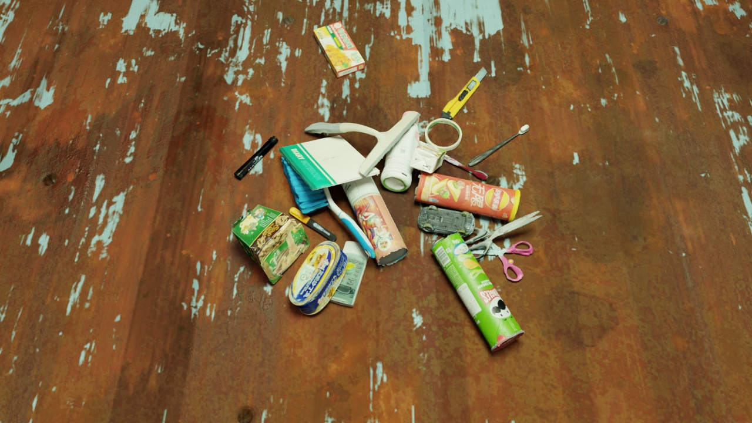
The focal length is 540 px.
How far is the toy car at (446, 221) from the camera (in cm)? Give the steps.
Edges: (418, 217), (474, 227)
True size parallel to the image plane ≈ 12.3 cm
Apparent size = √((474 - 418)² + (227 - 217)²) = 57 px
Depth = focal length × true size / apparent size = 540 × 12.3 / 57 = 116.5 cm
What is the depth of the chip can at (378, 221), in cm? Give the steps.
Edges: (356, 180), (395, 263)
True size parallel to the image plane ≈ 19.2 cm
Apparent size = √((395 - 356)² + (263 - 180)²) = 92 px
Depth = focal length × true size / apparent size = 540 × 19.2 / 92 = 112.7 cm
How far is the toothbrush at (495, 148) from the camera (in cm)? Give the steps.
Edges: (468, 165), (529, 126)
True size parallel to the image plane ≈ 16.9 cm
Apparent size = √((529 - 468)² + (165 - 126)²) = 72 px
Depth = focal length × true size / apparent size = 540 × 16.9 / 72 = 126.8 cm
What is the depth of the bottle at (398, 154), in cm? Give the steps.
Edges: (415, 122), (402, 191)
True size parallel to the image plane ≈ 15.9 cm
Apparent size = √((415 - 402)² + (191 - 122)²) = 70 px
Depth = focal length × true size / apparent size = 540 × 15.9 / 70 = 122.7 cm
